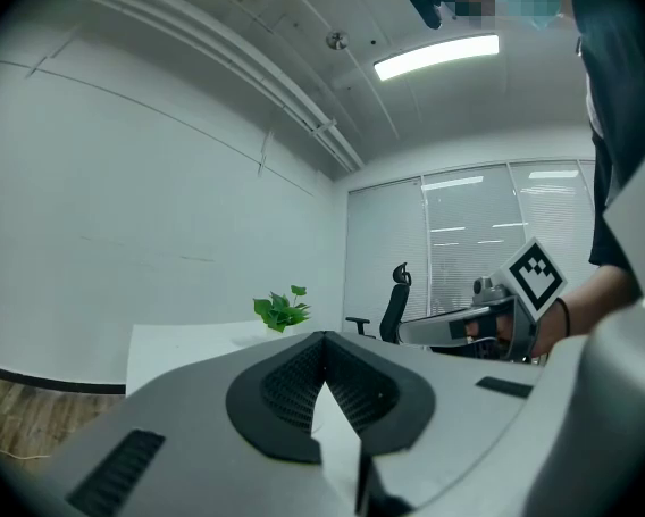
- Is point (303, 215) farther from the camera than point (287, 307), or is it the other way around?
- Looks like point (303, 215).
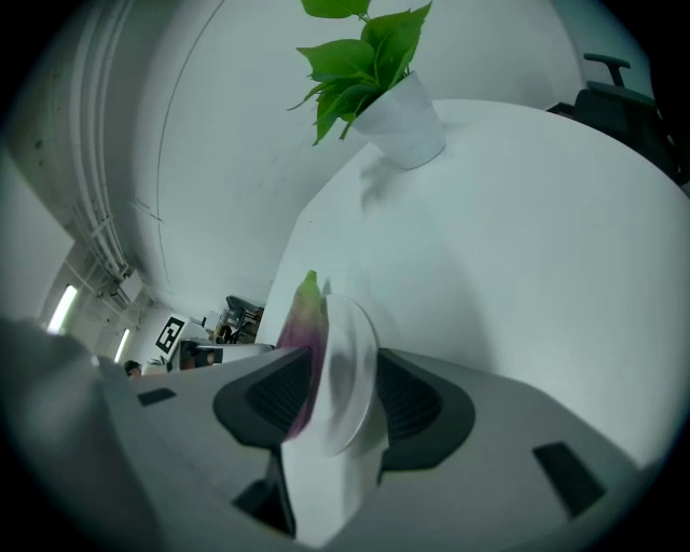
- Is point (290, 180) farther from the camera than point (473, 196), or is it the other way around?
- Looks like point (290, 180).
